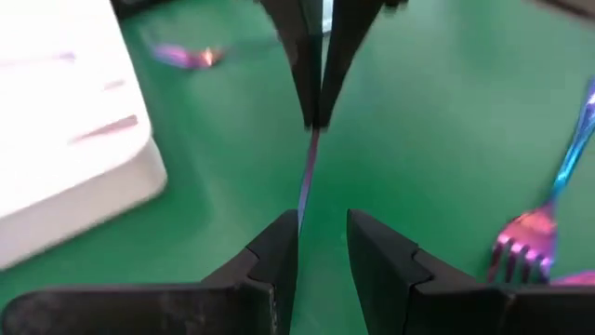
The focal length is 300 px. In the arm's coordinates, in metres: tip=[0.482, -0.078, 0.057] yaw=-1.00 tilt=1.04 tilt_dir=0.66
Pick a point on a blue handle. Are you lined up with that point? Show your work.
Blue handle: pixel (567, 167)
Going straight down, the gripper lands at: (337, 278)
Gap right in the image ≈ 0.135 m
Gap up in the image ≈ 0.053 m
Image right, in the arm's axes = (cos(yaw), sin(yaw)) = (cos(-1.00), sin(-1.00)) = (0.540, -0.841)
Image up, in the arm's axes = (-sin(yaw), cos(yaw)) = (0.841, 0.540)
Move = gap right × image right + gap up × image up = 0.135 × (0.540, -0.841) + 0.053 × (0.841, 0.540) = (0.117, -0.085) m
Goal = tip + move = (0.482, -0.078) + (0.117, -0.085) = (0.599, -0.163) m
Length of the move = √(0.117² + (-0.085)²) = 0.145 m
Lined up (within 0.02 m)? 0.145 ≥ 0.02, so no
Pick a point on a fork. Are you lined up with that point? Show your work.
Fork: pixel (527, 236)
Going straight down, the gripper lands at: (337, 278)
Gap right in the image ≈ 0.095 m
Gap up in the image ≈ 0.013 m
Image right, in the arm's axes = (cos(yaw), sin(yaw)) = (cos(-1.00), sin(-1.00)) = (0.540, -0.841)
Image up, in the arm's axes = (-sin(yaw), cos(yaw)) = (0.841, 0.540)
Move = gap right × image right + gap up × image up = 0.095 × (0.540, -0.841) + 0.013 × (0.841, 0.540) = (0.062, -0.073) m
Goal = tip + move = (0.482, -0.078) + (0.062, -0.073) = (0.544, -0.151) m
Length of the move = √(0.062² + (-0.073)²) = 0.096 m
Lined up (within 0.02 m)? 0.096 ≥ 0.02, so no
